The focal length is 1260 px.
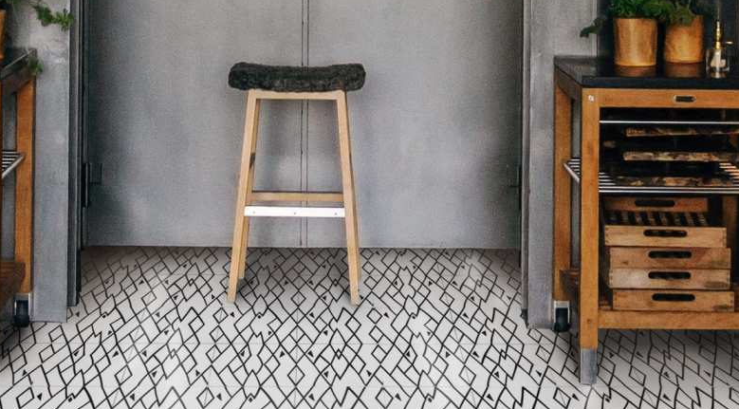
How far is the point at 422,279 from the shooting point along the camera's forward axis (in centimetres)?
487

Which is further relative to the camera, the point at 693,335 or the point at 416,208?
the point at 416,208

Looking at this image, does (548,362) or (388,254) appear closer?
(548,362)

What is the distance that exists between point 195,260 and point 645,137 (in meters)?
2.04

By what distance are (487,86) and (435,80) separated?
0.20 meters

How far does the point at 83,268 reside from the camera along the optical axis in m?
4.92

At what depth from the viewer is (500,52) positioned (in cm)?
499

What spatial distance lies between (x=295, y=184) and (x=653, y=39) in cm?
170

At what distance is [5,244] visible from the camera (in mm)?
4153

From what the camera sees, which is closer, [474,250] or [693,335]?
[693,335]

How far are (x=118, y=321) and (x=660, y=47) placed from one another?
203 cm

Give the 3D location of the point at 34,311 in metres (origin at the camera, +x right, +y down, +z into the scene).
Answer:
(-1.12, 0.36, 4.18)

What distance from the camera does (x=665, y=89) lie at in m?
3.60

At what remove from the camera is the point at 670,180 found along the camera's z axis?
3624 mm

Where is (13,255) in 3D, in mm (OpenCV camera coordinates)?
(-1185, 171, 4136)

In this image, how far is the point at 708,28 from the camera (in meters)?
4.23

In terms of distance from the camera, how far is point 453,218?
16.7 feet

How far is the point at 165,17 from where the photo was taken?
16.0 feet

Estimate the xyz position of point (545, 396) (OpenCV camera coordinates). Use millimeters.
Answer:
(506, 551, 3669)

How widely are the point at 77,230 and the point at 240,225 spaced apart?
0.57 metres

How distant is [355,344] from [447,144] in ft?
4.01
